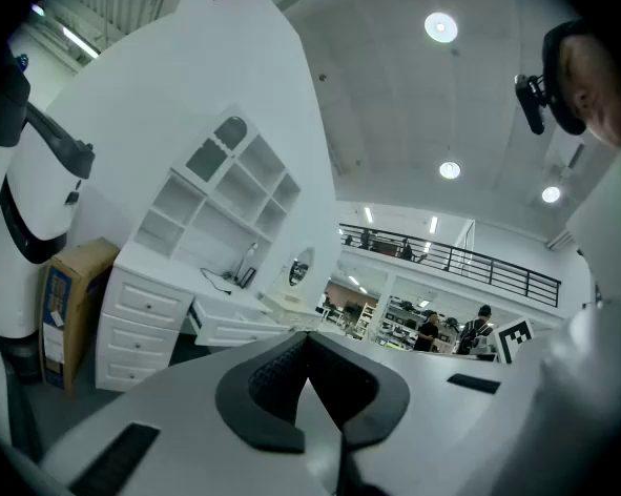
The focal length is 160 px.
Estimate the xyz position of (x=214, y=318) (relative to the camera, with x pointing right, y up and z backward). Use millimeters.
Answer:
(-398, -296, -565)

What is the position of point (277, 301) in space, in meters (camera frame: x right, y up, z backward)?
(-0.357, -0.585, -1.669)

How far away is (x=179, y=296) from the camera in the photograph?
1.971 ft

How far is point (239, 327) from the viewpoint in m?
0.676

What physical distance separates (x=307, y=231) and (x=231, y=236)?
1.059m

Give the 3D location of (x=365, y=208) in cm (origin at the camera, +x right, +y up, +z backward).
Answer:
(216.3, 156.7, -604.5)

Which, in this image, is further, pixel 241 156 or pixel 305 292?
pixel 305 292

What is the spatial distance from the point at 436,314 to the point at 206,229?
4485 mm

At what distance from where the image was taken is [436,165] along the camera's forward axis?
3.894m

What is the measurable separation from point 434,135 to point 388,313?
16.823 feet

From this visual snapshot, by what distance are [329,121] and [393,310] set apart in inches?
233.52

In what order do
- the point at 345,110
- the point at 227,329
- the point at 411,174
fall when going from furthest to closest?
the point at 411,174 → the point at 345,110 → the point at 227,329

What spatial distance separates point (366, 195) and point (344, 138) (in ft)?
7.096

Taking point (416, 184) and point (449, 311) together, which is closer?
point (449, 311)

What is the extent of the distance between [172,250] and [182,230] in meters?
0.143

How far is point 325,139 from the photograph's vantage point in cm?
201.6

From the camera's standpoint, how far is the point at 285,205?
1575 millimetres

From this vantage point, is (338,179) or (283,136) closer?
(283,136)

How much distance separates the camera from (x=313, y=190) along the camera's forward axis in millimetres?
2064

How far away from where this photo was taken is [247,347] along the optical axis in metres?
0.076

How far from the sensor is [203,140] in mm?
773

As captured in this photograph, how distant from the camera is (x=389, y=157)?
441.6 cm

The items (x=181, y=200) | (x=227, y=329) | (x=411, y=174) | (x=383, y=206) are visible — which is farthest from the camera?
(x=383, y=206)
